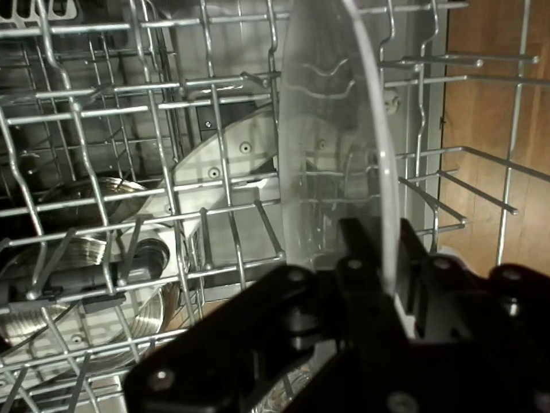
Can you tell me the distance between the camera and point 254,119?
1.058 ft

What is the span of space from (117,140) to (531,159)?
0.958 meters

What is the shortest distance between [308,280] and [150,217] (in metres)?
0.211

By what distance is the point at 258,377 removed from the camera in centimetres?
10.6

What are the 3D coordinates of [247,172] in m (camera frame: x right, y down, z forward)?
(-0.021, -0.027, 0.335)

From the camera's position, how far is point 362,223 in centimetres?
16.4

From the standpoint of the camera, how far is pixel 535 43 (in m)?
0.922

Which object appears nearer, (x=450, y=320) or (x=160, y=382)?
(x=160, y=382)

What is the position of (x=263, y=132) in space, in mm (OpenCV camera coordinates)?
(-8, -57, 326)

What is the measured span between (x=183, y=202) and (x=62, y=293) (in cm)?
10.0

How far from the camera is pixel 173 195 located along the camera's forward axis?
316 millimetres

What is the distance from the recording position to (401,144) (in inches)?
28.39

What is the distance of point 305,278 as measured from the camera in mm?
122

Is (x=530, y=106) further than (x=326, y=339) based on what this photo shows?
Yes

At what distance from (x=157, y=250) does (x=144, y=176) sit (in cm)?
40.6

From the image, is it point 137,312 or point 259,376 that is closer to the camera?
point 259,376

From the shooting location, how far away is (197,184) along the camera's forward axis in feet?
1.019
